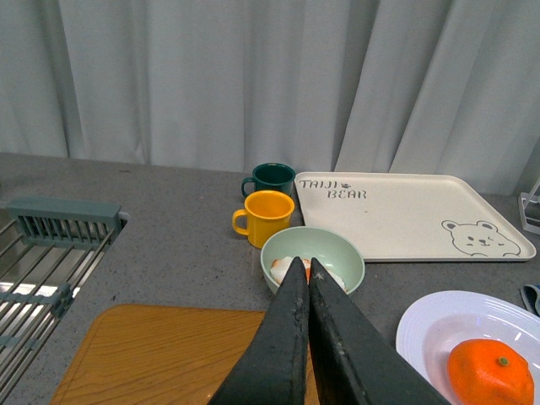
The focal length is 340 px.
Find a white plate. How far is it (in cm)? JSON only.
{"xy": [396, 217], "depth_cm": 63.7}
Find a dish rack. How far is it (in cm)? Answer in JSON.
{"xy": [55, 240], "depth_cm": 62.1}
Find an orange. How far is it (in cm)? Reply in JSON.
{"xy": [488, 373], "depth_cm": 32.2}
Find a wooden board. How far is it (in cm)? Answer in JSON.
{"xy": [143, 353], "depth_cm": 36.7}
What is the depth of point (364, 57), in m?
0.62
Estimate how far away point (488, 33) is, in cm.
58.7
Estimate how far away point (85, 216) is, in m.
0.59
